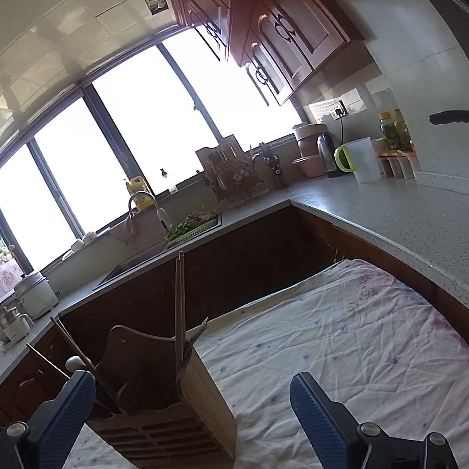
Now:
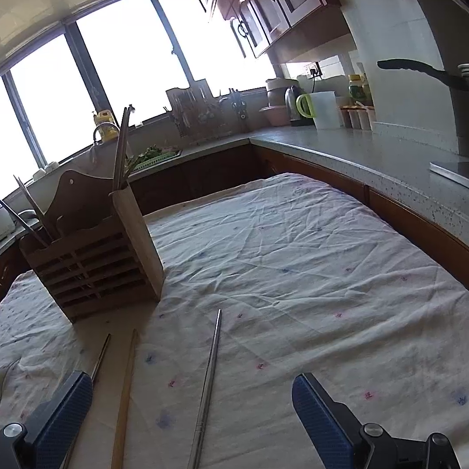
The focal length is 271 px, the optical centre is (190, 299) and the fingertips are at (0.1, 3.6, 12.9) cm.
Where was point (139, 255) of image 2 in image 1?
[213, 430]
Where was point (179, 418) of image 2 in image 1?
out of view
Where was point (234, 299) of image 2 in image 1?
out of view
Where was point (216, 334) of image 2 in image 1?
out of view
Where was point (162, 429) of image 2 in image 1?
out of view
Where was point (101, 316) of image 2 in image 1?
out of view
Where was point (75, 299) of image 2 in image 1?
[144, 457]
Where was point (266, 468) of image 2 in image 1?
out of view
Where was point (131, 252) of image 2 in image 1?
[205, 430]
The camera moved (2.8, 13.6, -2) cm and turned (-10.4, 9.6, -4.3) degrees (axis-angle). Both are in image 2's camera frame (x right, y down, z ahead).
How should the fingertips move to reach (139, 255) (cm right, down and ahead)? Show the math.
Match in image 1: (213, 430)
Lens distortion: too large to triangulate
Depth: about 29.6 cm
Right of the camera = (x - centre x) * depth / focal length = (139 - 190) * 29.6 / 271 = -5.6 cm
Down from the camera = (y - centre y) * depth / focal length = (255 - 299) * 29.6 / 271 = -4.8 cm
Offset = (right, down, depth) - fingertips = (-5.6, -4.8, 29.6) - (0.1, 3.6, 12.9) = (-5.7, -8.4, 16.7) cm
Would closing now pinch that exact spot? no
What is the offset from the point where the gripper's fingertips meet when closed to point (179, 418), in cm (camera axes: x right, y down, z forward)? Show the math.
Match in image 1: out of view, so can't triangulate
Depth: about 18.8 cm
Right of the camera: about -0.8 cm
Down from the camera: about 8.9 cm
Offset = (right, down, depth) - fingertips = (-0.8, 8.9, 18.8) - (0.1, 3.6, 12.9) = (-0.9, 5.3, 5.9) cm
Would closing now pinch that exact spot? no
